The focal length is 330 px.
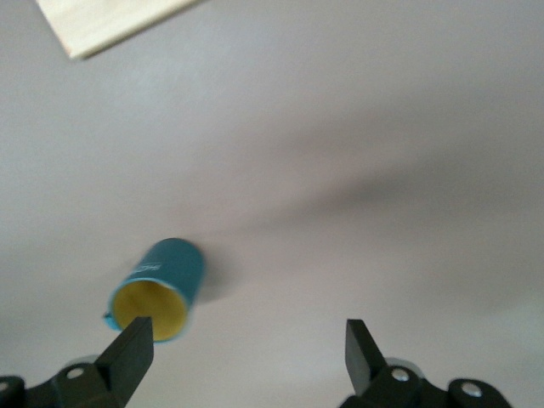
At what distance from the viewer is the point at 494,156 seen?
37.2 cm

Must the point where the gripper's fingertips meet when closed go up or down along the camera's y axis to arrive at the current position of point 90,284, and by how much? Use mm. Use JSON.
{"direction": "down", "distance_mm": 44}

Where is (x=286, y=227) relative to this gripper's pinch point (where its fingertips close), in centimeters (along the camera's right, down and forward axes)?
(2.5, -3.3, 23.8)

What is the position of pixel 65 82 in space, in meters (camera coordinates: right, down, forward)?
(-0.222, -0.131, 0.346)

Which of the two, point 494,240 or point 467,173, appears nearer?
point 467,173

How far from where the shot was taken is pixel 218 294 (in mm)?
432

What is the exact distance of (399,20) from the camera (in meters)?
0.327

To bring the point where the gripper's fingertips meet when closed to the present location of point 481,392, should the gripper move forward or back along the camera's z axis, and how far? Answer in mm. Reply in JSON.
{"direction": "back", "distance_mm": 71}

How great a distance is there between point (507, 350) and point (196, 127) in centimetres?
51.9

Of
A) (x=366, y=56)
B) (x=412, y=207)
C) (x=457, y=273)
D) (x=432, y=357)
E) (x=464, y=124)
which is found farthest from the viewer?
(x=432, y=357)

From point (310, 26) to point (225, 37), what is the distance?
8.7 centimetres

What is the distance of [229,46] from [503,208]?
0.368 m

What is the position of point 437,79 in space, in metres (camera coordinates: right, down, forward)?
(0.172, -0.133, 0.345)

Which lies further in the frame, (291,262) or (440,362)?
(440,362)

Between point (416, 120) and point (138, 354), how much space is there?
345mm

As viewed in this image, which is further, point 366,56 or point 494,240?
point 494,240

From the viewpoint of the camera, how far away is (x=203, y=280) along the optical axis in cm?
42.5

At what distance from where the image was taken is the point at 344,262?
418 millimetres

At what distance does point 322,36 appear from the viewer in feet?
1.090

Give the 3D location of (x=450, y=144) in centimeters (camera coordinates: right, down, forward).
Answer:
(19.8, -6.8, 36.8)

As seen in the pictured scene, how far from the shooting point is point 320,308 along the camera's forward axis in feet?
1.449

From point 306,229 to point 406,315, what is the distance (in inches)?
7.51

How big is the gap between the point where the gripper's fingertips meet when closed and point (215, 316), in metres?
0.302

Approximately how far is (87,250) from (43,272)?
7.1 cm

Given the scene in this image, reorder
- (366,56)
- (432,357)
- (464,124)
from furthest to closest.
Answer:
1. (432,357)
2. (464,124)
3. (366,56)

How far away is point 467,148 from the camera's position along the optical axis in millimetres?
369

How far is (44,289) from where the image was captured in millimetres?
431
